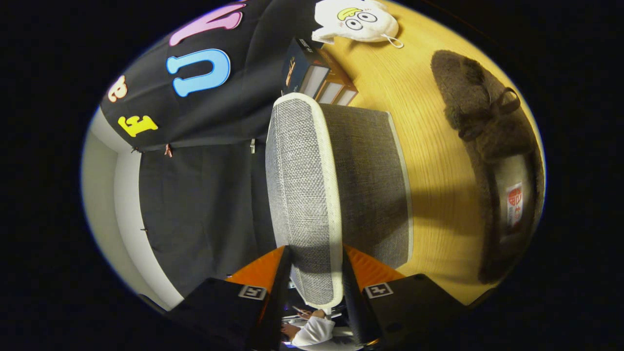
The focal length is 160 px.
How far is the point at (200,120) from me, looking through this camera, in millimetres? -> 694 millimetres.
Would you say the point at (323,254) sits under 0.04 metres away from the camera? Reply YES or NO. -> NO.
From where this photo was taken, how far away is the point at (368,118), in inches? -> 7.5 inches.
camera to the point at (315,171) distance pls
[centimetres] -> 11.0 centimetres.
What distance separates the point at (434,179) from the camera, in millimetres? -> 168 millimetres.
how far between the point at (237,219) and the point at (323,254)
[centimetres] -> 103.2 centimetres.
